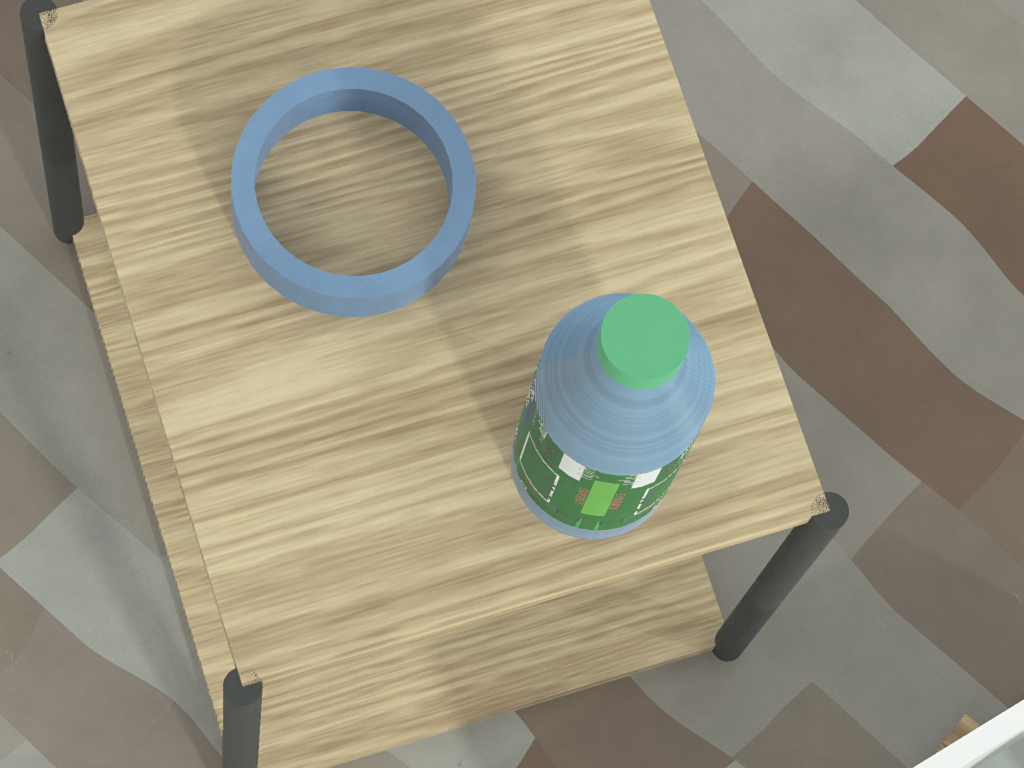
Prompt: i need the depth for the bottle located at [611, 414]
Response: Maybe 1.10 metres.

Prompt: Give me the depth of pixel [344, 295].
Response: Looks like 1.22 metres.

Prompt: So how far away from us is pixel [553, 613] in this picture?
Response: I'd say 1.48 metres.

